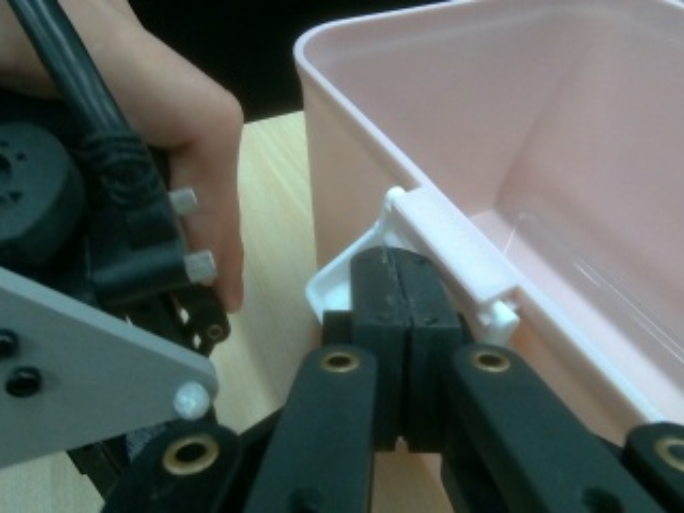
What's the spatial distance between the point at (488, 462) and the white latch at (449, 251)?
Answer: About 40 mm, straight-line.
Check: the point at (372, 184) nearer than 300 mm to camera?
Answer: Yes.
Looking at this photo, what's the depth of the point at (571, 392)?
Answer: It's 83 mm away.
As seen in the photo, which lies farther from the camera: the point at (272, 197) or the white latch at (449, 251)?
Answer: Looks like the point at (272, 197).
Estimate how far from the lens the point at (548, 274) is.
Answer: Roughly 252 mm from the viewpoint.
Say how far the point at (479, 189) is from the point at (548, 274).
Answer: About 61 mm apart.
How much distance separates the camera from the point at (479, 189)?
Answer: 269 mm from the camera.
The point at (488, 462) — depth?
Answer: It's roughly 66 mm from the lens.
